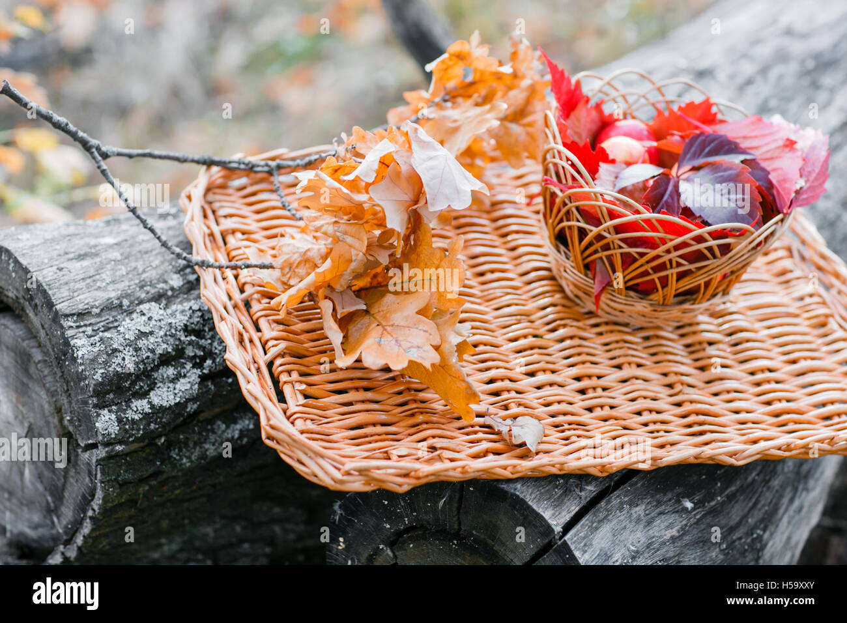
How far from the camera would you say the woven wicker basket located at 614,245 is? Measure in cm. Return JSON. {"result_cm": 69.4}
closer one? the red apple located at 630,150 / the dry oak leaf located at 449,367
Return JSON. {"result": "dry oak leaf"}
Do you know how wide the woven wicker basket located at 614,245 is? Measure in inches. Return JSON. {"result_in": 7.8}
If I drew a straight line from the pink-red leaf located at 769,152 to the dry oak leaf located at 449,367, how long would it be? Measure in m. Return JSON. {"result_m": 0.326}
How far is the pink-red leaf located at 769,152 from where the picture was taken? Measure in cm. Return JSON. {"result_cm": 73.0}
